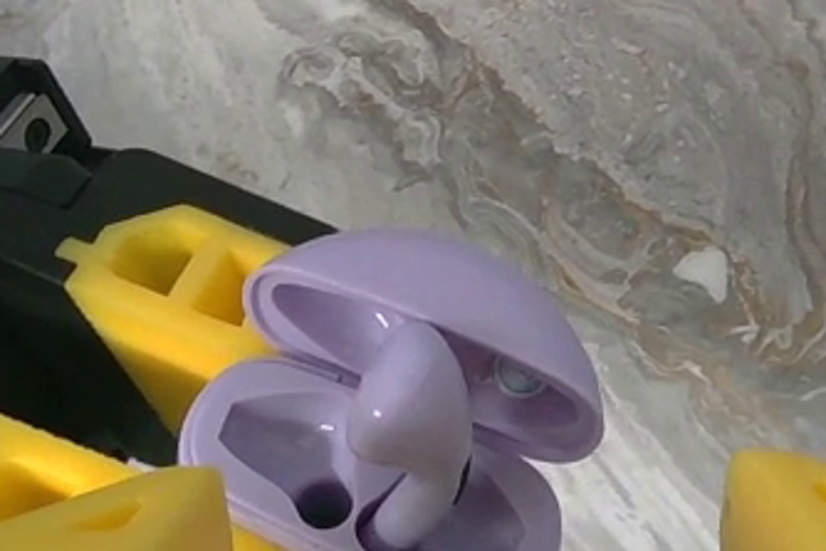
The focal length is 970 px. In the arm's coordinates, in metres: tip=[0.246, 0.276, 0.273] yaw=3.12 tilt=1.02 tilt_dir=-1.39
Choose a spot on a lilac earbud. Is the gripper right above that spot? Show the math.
Lilac earbud: pixel (406, 421)
Spot straight below the gripper: (541, 540)
Gap right in the picture ~ -0.009 m
Gap up in the picture ~ 0.011 m
Picture right, in the arm's axes = (cos(yaw), sin(yaw)) = (cos(3.12), sin(3.12)) = (-1.000, 0.022)
Picture up, in the arm's axes = (-sin(yaw), cos(yaw)) = (-0.022, -1.000)
Move = gap right * picture right + gap up * picture up = -0.009 * (-1.000, 0.022) + 0.011 * (-0.022, -1.000) = (0.009, -0.011) m
Goal = tip + move = (0.246, 0.276) + (0.009, -0.011) = (0.255, 0.265) m
Length of the move = sqrt(0.009**2 + (-0.011)**2) = 0.014 m
Lined up (within 0.02 m)? 0.014 < 0.02, so yes
